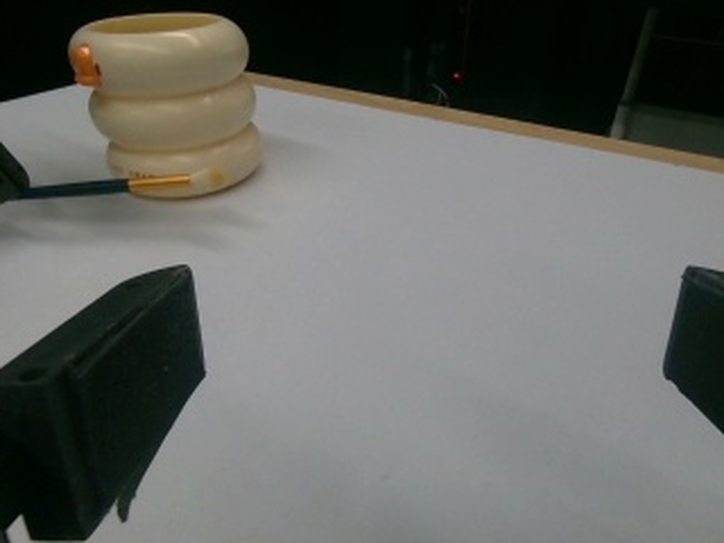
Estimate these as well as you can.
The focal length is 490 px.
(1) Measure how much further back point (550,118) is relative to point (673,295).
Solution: 136.4 centimeters
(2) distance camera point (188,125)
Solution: 29.7 centimeters
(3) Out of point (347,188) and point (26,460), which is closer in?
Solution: Point (26,460)
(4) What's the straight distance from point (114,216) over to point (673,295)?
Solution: 31.7 centimeters
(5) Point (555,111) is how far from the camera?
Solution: 158.7 centimeters
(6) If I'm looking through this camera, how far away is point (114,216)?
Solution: 31.1 centimeters
